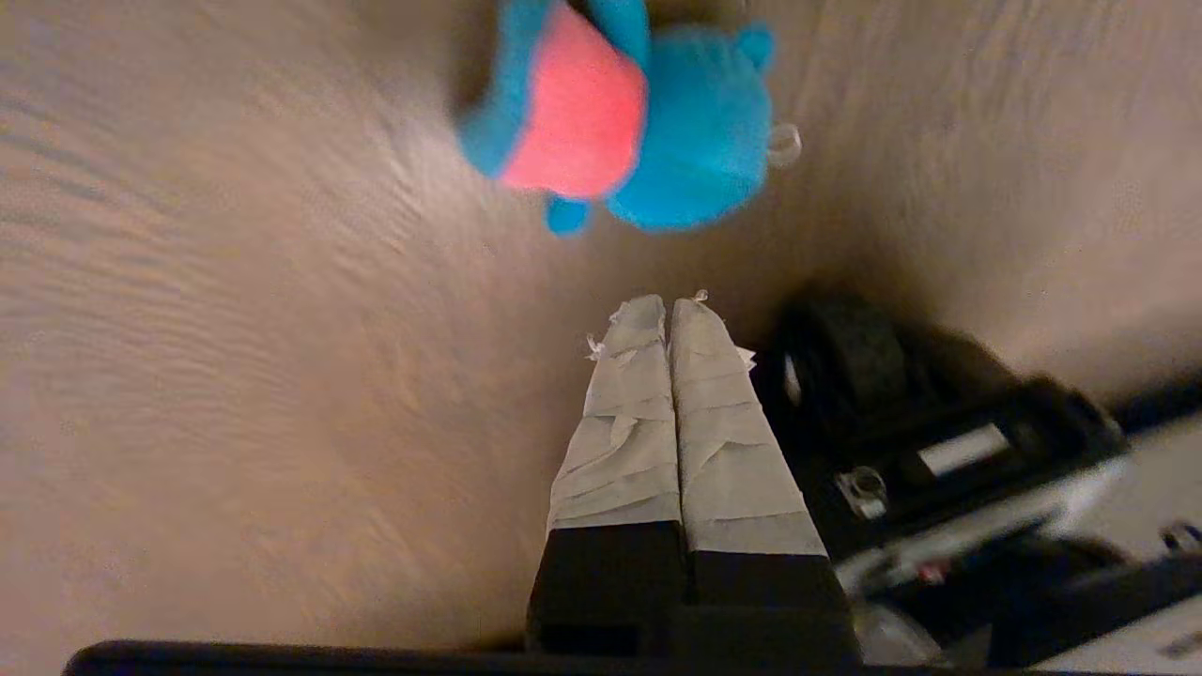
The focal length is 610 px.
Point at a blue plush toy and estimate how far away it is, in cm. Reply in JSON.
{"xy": [620, 118], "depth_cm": 29.3}
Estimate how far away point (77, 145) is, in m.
0.284
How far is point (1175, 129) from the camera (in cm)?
63.2
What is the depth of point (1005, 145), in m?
0.554
